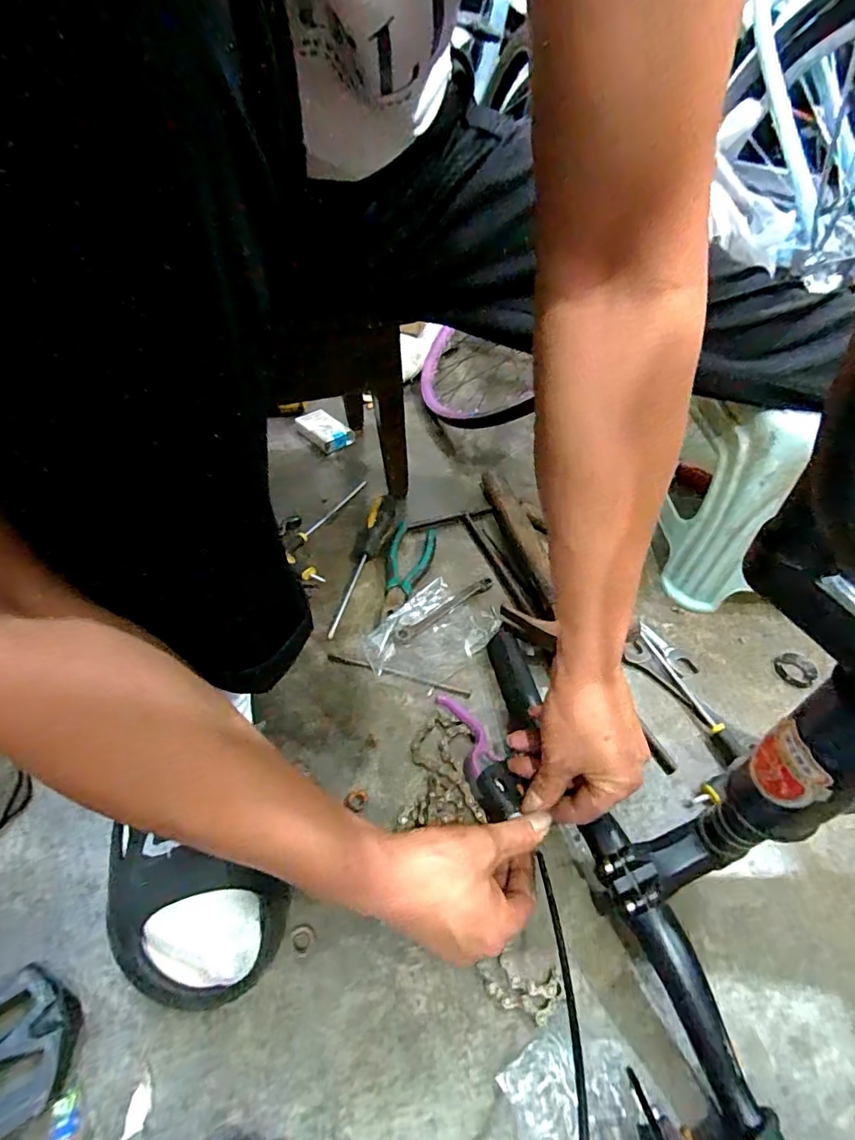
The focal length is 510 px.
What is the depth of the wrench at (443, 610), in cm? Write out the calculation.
Edge pixels: (395, 641), (492, 580)
Actual size across the view ≈ 13.2 cm
Apparent size = √((492 − 395)² + (641 − 580)²) = 115 px
Distance = focal length × actual size ÷ apparent size = 510 × 13.2 ÷ 115 = 58.5 cm
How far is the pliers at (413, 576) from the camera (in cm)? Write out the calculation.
Edge pixels: (425, 530), (400, 605)
Actual size across the view ≈ 9.8 cm
Apparent size = √((425 − 400)² + (605 − 530)²) = 79 px
Distance = focal length × actual size ÷ apparent size = 510 × 9.8 ÷ 79 = 63.3 cm
